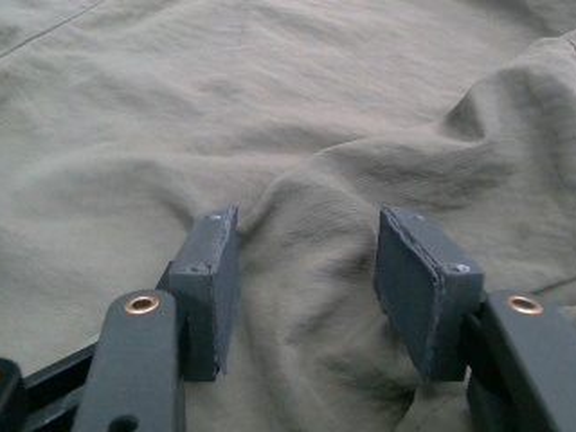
A string stretched from point (567, 116) to point (350, 351) would measure ninety-two millimetres.
Of point (567, 116) and point (427, 222), the one in front from the camera's view is point (427, 222).
The z-distance from the camera to point (234, 224) is ninety-eight millimetres.
Measured from the camera, point (278, 144) is one hundred forty-six millimetres away.
Of the pair point (254, 299) and point (197, 184), the one farther out is point (197, 184).
